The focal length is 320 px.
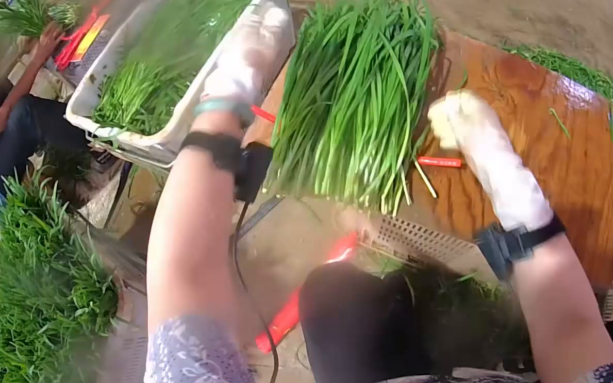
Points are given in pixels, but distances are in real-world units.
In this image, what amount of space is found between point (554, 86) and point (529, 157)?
7.59 inches

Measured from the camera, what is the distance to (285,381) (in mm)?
738

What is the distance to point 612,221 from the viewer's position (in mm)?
367

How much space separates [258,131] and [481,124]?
14.15 inches

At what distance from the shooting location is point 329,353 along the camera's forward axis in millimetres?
448

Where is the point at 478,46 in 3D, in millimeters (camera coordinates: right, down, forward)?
(333, -287, 513)

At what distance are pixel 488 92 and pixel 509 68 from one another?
89 mm

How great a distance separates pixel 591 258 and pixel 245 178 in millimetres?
555

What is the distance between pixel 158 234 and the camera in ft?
0.882

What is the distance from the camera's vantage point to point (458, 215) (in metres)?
0.422

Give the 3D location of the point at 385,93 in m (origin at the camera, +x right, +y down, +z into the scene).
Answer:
(0.110, -0.138, 0.421)

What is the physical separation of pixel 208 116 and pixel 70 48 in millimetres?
918

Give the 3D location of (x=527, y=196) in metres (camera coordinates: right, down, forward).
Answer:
(0.217, 0.006, 0.260)

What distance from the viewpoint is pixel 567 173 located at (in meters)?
0.409

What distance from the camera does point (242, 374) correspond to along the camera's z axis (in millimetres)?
210

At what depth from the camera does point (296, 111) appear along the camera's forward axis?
451mm

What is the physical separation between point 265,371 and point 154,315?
2.026 ft

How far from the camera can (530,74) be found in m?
0.472
